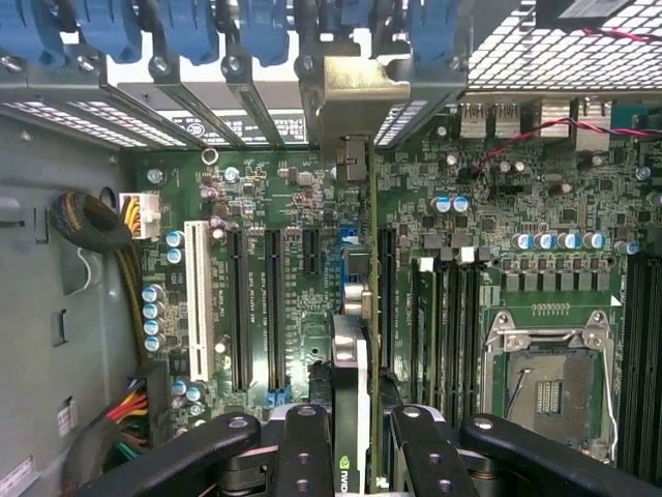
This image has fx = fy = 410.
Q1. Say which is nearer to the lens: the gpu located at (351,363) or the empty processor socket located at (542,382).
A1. The gpu is closest.

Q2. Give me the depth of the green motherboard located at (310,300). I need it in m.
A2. The green motherboard located at (310,300) sits about 0.228 meters away.

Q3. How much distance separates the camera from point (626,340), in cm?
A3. About 23.2 centimeters from the camera.

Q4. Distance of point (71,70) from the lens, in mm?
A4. About 111 millimeters.

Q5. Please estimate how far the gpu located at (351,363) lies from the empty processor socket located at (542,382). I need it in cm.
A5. Looks like 16.0 centimeters.

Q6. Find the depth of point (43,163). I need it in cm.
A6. Its depth is about 15.8 centimeters.

